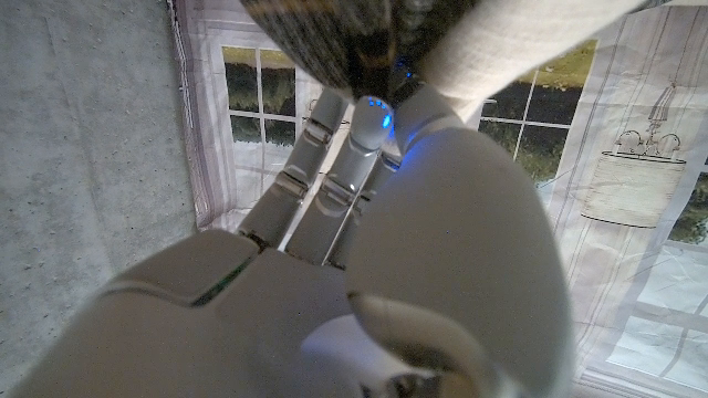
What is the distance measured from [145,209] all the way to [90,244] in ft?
0.399

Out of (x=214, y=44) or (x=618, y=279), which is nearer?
(x=618, y=279)

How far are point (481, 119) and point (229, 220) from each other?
0.657 metres

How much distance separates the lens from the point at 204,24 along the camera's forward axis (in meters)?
0.528

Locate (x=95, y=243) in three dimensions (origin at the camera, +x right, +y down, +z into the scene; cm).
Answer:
(-56.3, 7.2, 52.8)

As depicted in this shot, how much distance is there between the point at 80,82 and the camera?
45.9cm

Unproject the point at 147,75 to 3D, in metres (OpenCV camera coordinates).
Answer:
(-0.485, -0.280, 0.566)

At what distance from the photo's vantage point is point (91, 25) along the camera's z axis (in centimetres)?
46.1

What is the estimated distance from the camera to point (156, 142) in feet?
2.006

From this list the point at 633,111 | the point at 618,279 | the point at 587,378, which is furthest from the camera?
the point at 587,378

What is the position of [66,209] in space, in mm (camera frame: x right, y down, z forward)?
(-558, 4, 472)

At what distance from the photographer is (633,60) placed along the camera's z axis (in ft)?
1.277

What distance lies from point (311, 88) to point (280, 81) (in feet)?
0.240

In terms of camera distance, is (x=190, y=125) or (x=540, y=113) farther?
(x=190, y=125)

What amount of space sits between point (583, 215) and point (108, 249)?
0.985 m

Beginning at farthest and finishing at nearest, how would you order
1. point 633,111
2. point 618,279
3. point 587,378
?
point 587,378, point 618,279, point 633,111

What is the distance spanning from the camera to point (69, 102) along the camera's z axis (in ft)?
1.478

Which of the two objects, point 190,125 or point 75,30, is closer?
point 75,30

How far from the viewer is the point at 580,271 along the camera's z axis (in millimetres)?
480

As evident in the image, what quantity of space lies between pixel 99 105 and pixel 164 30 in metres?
0.221

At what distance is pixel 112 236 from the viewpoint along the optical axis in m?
0.556

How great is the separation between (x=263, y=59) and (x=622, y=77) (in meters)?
0.652

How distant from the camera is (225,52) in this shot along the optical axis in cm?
54.0
